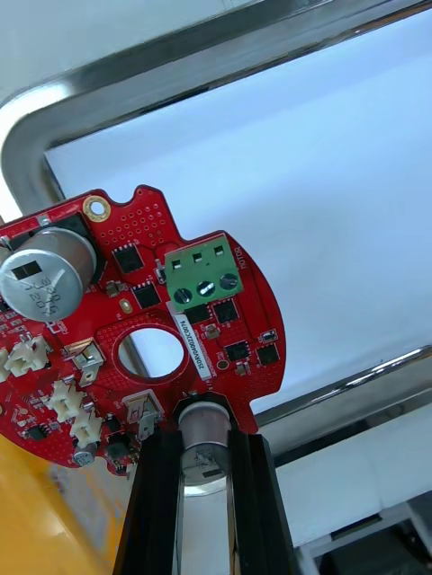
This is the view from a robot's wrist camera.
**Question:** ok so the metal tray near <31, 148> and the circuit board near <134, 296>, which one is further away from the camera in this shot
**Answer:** The metal tray is farther.

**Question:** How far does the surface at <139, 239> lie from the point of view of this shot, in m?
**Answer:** Maybe 0.101 metres.

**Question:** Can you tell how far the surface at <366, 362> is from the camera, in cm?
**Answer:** I'd say 25.7 centimetres.

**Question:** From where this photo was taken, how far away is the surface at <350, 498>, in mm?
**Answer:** That's 294 millimetres.

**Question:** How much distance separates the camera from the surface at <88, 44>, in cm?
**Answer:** That's 18.8 centimetres.

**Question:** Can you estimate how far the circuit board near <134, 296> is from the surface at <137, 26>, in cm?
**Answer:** About 16.4 centimetres apart.

